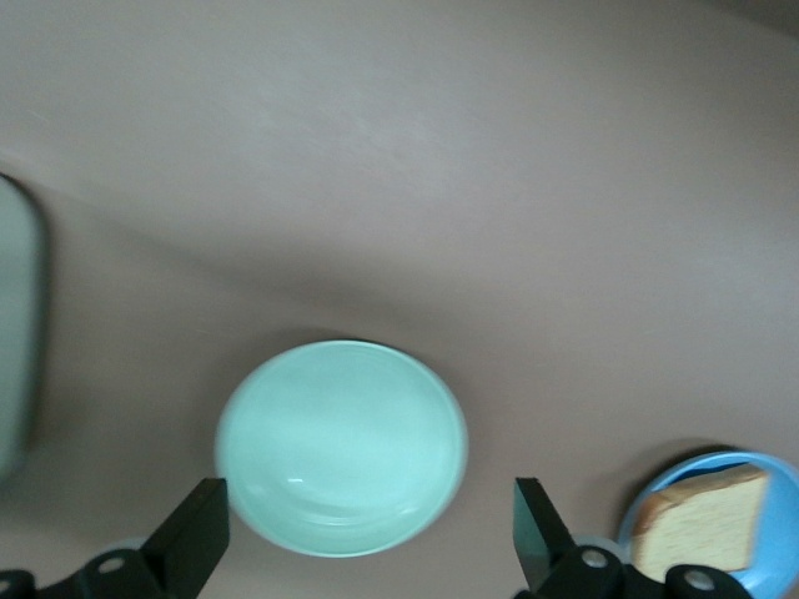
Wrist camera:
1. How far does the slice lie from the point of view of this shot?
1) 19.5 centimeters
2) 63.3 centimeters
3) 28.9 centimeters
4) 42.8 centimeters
4)
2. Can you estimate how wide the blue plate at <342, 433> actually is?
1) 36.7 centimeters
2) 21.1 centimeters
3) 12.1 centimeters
2)
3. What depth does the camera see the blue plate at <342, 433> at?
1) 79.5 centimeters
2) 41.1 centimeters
2)
